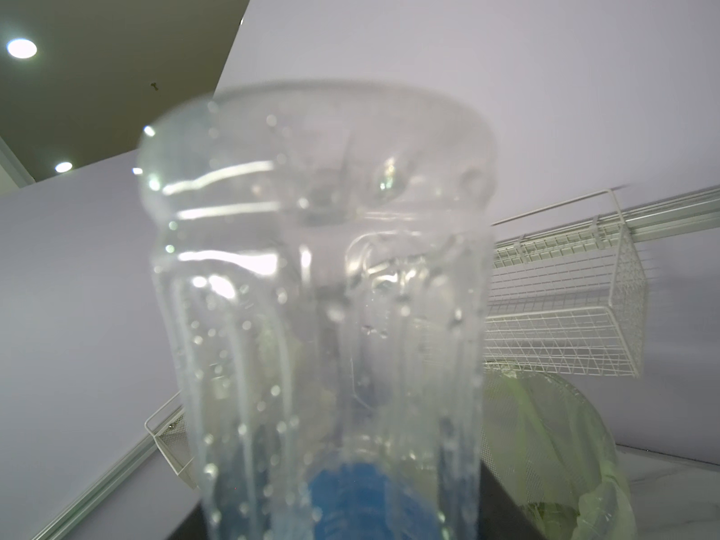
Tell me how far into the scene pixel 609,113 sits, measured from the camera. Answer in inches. approx. 13.0 inches
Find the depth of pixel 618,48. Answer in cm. approx. 30.1 centimeters
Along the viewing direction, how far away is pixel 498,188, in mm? approx. 441 millimeters
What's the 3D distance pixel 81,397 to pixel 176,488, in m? approx. 0.267 meters
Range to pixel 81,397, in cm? approx. 59.5 centimeters
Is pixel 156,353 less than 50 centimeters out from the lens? no
